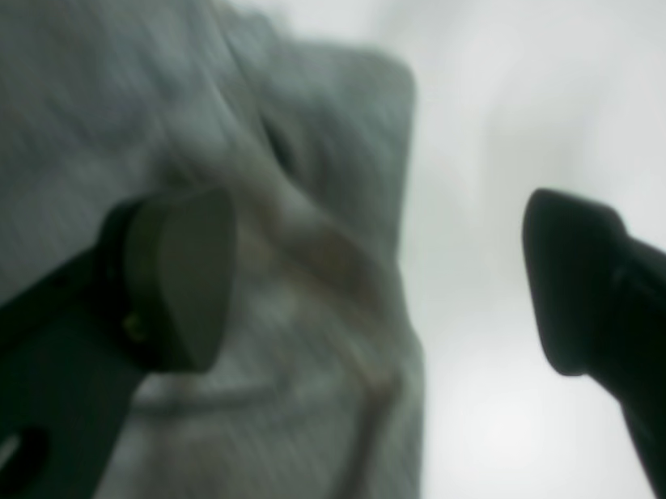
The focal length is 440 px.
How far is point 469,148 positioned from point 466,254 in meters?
0.052

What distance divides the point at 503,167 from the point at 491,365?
0.097 m

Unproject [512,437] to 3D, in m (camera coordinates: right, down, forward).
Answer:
(0.086, 0.091, 0.207)

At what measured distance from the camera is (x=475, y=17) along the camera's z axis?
213 millimetres

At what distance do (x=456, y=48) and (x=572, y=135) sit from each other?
0.073m

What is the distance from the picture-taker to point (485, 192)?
210 mm

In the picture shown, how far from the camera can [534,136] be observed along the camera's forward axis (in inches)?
8.32

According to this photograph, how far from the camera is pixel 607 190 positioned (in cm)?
21.0

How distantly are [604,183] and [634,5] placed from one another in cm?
9.5

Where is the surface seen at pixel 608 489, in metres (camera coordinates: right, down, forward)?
(0.136, 0.119, 0.207)

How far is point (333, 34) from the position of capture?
20.8 cm

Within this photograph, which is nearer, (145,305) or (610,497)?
(145,305)

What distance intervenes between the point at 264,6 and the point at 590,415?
0.821ft

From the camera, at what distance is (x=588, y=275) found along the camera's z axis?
2.82 inches

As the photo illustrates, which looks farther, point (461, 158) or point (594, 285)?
point (461, 158)

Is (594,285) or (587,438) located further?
(587,438)

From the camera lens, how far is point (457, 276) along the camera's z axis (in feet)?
0.685

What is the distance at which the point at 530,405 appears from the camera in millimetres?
207

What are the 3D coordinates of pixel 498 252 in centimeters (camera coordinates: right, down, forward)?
(8.1, 0.2, 20.9)

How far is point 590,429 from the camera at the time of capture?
207 mm
